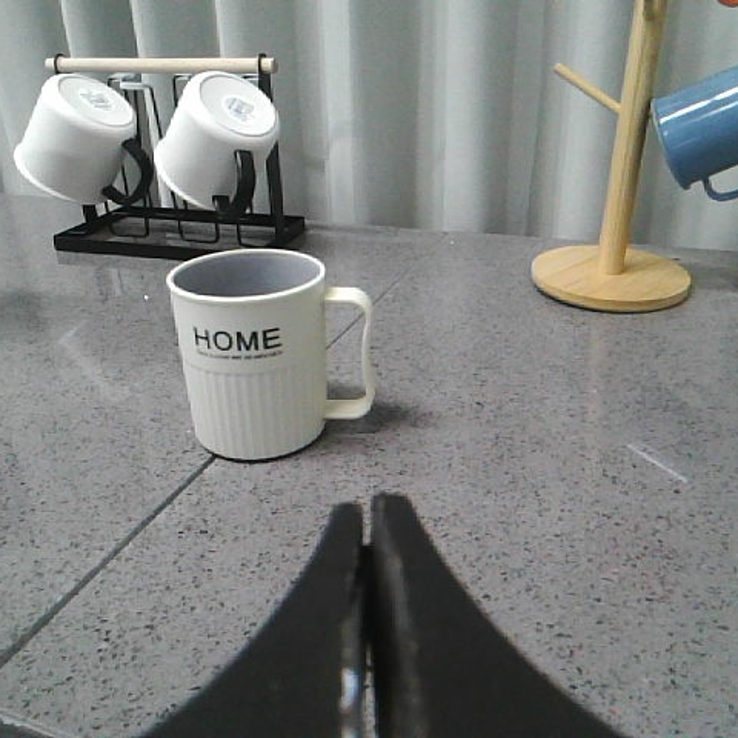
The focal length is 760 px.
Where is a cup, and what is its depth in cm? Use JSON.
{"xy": [246, 306], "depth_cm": 36.7}
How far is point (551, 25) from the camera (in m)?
0.715
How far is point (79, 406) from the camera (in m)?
0.472
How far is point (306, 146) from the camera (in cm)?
83.5
